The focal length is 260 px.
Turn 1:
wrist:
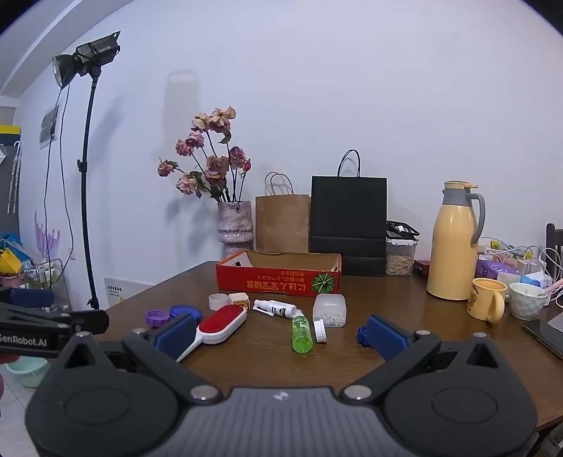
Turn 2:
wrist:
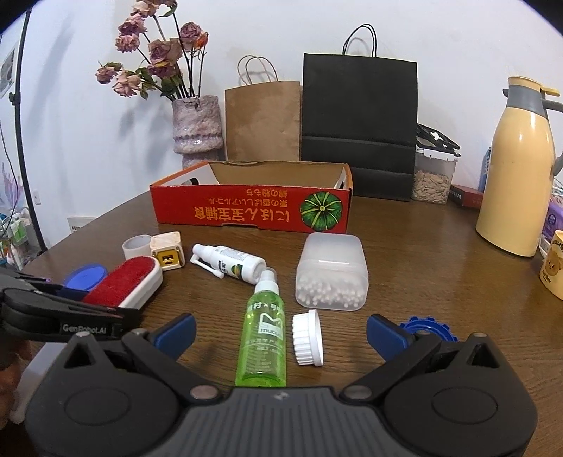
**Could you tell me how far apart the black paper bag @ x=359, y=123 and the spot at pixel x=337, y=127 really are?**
That's roughly 0.048 m.

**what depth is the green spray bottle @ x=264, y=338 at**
About 0.166 m.

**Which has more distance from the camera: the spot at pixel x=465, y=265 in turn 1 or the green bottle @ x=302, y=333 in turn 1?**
That's the spot at pixel x=465, y=265 in turn 1.

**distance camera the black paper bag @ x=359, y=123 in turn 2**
It's 0.488 m away.

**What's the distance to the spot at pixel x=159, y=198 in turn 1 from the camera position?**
The spot at pixel x=159, y=198 in turn 1 sits about 1.096 m away.

